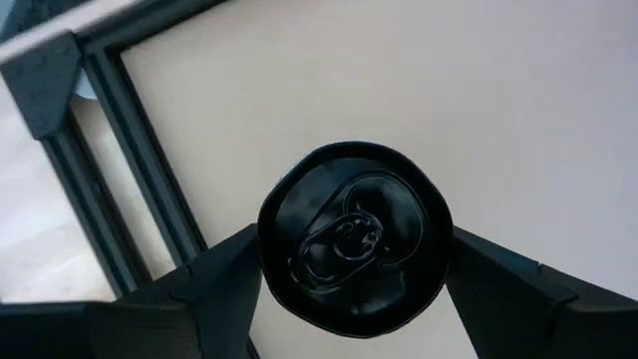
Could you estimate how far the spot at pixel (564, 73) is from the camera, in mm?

~228 millimeters

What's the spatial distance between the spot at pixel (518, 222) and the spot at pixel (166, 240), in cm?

~25.9 centimeters

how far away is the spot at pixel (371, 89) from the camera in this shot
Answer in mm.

~227 millimeters

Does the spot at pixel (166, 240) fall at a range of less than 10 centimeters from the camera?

no

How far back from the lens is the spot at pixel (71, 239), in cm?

~26.4 centimeters

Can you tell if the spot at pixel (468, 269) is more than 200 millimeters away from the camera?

no

